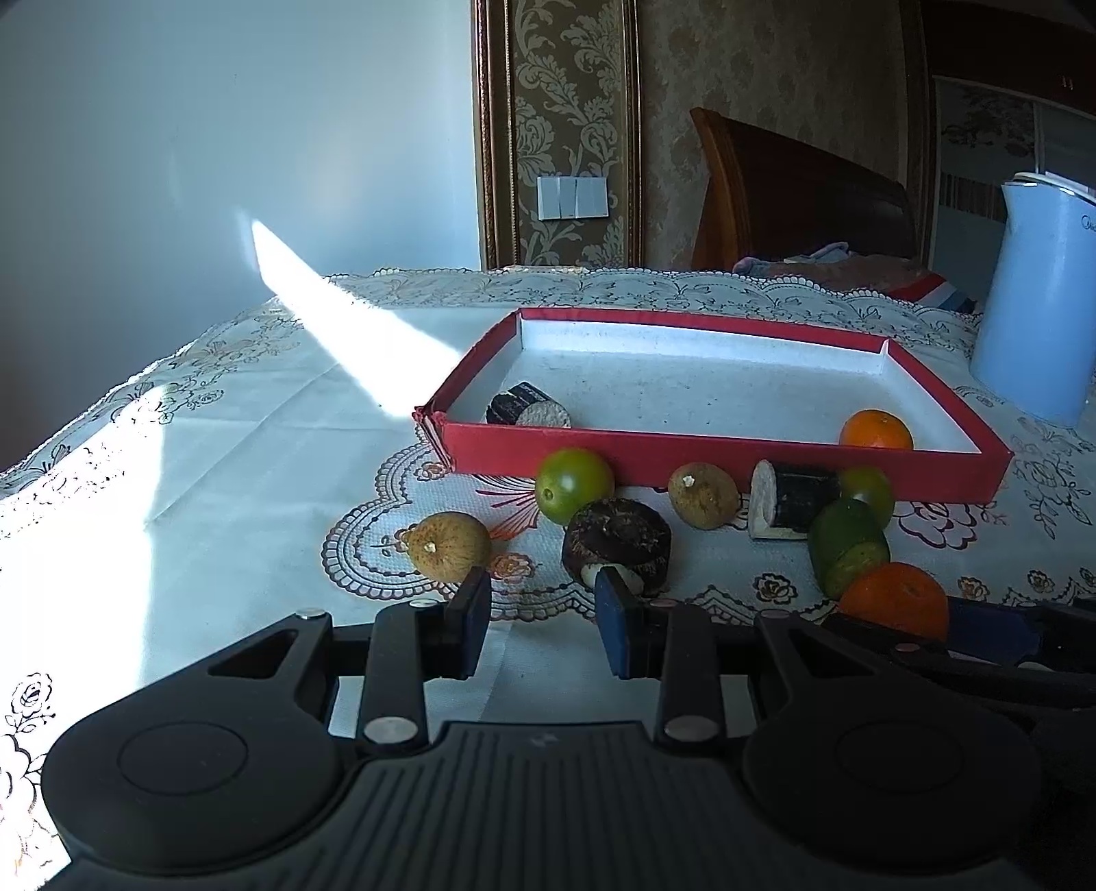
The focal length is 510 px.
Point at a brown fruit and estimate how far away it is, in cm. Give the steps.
Position in the image: (451, 543)
Edge pixels: (415, 568), (483, 524)
Size in the image = √((483 − 415)² + (568 − 524)²) = 81 px
True size ≈ 3.0 cm
Distance from the camera = focal length × true size ÷ size in the image = 510 × 3.0 ÷ 81 = 18.9 cm
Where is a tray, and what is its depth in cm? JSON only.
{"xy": [656, 391], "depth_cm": 33.1}
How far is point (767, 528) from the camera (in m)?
0.193
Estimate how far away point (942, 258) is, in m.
2.477
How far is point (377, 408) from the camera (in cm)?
31.8
